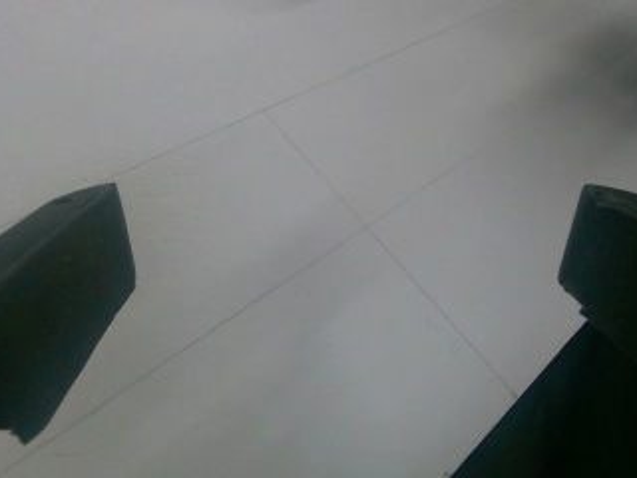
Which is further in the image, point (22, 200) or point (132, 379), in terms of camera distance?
point (22, 200)

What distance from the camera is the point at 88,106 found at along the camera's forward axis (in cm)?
23.1

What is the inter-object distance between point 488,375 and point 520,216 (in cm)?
9.9

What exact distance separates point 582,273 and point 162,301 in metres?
0.161

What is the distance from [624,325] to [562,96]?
0.940 feet

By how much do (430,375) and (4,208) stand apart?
0.687ft

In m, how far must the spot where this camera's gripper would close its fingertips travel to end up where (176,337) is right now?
0.111

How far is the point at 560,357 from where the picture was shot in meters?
0.215

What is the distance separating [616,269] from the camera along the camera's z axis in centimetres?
7.9

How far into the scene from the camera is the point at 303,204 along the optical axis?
0.228 metres

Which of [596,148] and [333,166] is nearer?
[333,166]

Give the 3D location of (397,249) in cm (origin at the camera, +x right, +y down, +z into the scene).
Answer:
(4.1, 0.6, 22.5)

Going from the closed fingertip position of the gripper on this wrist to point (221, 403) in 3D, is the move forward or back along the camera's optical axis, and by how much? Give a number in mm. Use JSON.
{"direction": "forward", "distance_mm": 67}

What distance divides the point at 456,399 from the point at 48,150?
23.0 centimetres

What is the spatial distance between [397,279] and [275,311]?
0.208 feet

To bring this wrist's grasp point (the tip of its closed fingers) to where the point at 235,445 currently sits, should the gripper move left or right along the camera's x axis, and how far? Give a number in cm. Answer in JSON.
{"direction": "left", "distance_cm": 3.7}

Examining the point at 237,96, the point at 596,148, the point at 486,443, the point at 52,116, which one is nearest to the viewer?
the point at 486,443

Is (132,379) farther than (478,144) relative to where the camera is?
No

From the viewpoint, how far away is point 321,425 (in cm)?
17.9

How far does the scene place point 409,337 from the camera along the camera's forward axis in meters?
0.204

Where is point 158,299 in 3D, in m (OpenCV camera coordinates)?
(-0.071, 0.027, 0.190)

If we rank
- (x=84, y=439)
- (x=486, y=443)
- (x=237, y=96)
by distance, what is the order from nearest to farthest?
(x=84, y=439)
(x=486, y=443)
(x=237, y=96)

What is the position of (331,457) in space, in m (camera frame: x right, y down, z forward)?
(0.005, 0.088, 0.173)

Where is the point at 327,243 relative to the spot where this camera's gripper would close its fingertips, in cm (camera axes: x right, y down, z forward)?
(0.0, 0.7, 11.2)

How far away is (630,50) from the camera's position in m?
0.355

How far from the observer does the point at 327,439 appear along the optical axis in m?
0.176

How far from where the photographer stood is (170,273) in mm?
197
